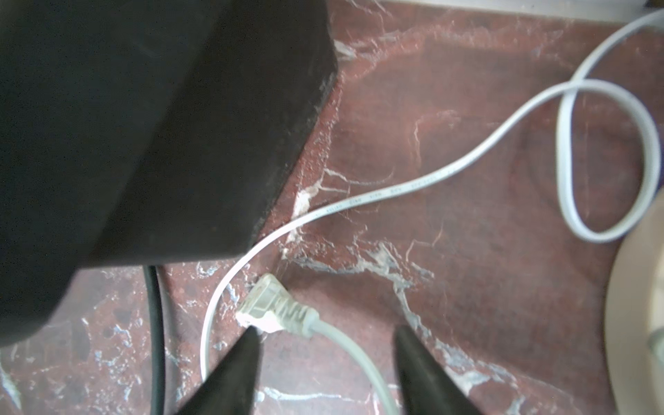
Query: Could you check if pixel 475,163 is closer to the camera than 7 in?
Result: Yes.
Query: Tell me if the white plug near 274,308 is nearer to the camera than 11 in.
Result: Yes.
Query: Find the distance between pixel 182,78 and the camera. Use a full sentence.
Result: The depth of pixel 182,78 is 2.4 in.
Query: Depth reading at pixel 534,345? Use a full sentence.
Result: Pixel 534,345 lies at roughly 4.5 in from the camera.
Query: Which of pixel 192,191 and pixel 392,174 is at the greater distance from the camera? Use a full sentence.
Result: Checking pixel 192,191 against pixel 392,174, the farther from the camera turns out to be pixel 392,174.
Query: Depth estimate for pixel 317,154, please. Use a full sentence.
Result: From the viewpoint of this photo, pixel 317,154 is 6.3 in away.
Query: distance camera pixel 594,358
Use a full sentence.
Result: Seen from the camera, pixel 594,358 lies at a depth of 4.2 in.
